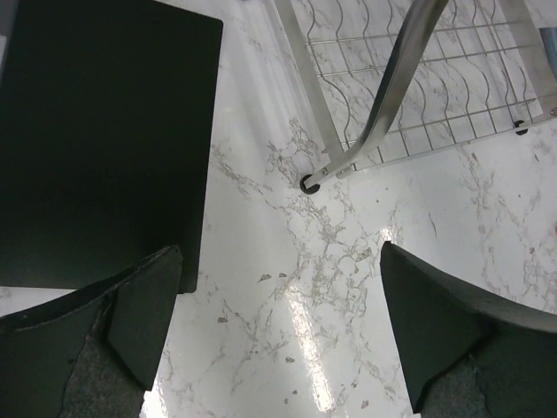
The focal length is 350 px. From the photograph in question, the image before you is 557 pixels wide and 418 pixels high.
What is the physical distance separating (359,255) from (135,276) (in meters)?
0.343

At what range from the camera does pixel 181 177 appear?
36.9cm

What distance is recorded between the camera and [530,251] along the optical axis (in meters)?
0.501

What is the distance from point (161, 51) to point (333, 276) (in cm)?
31.8

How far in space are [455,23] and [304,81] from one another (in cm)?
33.6

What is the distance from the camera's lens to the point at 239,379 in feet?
1.155

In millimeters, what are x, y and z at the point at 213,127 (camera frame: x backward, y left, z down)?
(-392, 73, -92)

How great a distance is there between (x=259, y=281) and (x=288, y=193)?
105 millimetres

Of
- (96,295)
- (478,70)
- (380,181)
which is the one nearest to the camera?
(96,295)

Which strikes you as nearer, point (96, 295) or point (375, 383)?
point (96, 295)

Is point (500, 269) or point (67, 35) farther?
point (500, 269)

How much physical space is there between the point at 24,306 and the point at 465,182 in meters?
0.538

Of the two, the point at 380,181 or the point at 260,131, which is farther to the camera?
the point at 380,181

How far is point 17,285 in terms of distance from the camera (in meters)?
0.307

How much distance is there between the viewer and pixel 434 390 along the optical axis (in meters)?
0.096

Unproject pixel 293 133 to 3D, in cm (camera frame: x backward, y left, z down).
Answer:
(-42.0, -1.8, -9.1)

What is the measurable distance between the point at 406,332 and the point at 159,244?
28.3 cm

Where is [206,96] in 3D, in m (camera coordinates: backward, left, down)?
(-0.393, 0.081, -0.128)

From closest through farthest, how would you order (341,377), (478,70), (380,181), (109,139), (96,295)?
(96,295), (109,139), (341,377), (380,181), (478,70)

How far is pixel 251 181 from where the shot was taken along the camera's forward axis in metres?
0.394

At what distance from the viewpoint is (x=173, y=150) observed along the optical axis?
1.216ft

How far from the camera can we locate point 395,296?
12.9 centimetres

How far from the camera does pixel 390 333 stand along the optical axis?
41.1 cm
